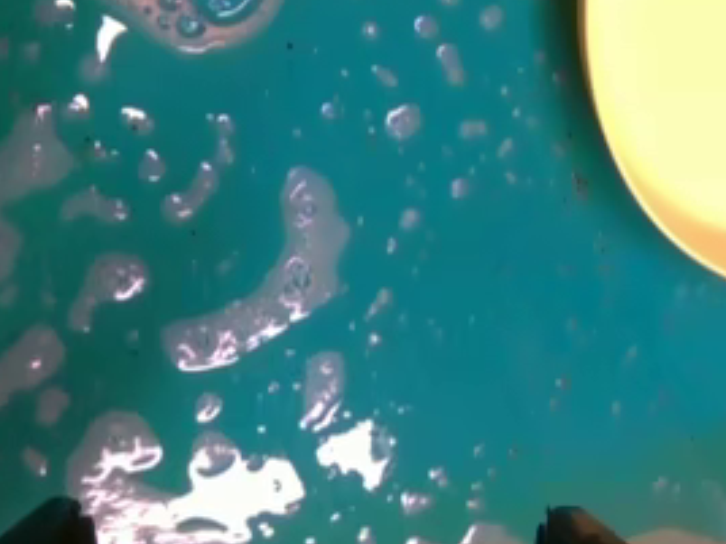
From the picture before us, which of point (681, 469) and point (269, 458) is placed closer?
point (269, 458)

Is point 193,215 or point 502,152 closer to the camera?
point 193,215

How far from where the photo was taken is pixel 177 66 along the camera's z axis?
0.691 feet

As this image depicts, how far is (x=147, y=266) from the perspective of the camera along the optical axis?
0.223 meters

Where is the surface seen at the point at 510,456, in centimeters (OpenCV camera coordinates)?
(4.5, 5.7, 28.0)

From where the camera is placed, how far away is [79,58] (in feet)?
0.665

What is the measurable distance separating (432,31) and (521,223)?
62mm

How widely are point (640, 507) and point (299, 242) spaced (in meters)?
0.157

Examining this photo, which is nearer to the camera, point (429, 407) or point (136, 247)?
point (136, 247)

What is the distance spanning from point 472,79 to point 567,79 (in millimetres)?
29

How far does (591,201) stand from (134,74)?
0.445ft

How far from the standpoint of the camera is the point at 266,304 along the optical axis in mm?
237

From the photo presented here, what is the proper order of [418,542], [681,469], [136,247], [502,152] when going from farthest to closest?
[681,469]
[418,542]
[502,152]
[136,247]

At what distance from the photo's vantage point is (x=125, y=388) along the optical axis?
231mm

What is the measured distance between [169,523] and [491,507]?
10.1cm

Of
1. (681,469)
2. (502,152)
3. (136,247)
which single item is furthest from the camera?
(681,469)

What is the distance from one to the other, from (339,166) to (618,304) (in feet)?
0.335

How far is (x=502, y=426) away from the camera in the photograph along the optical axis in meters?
0.275

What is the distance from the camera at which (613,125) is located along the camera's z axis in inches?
9.63

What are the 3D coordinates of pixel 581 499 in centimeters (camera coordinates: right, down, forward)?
(7.1, 7.4, 29.5)

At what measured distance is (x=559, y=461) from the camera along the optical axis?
11.30 inches

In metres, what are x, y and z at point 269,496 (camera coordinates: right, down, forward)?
(-0.027, 0.065, 0.256)

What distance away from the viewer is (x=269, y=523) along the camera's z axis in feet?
0.847
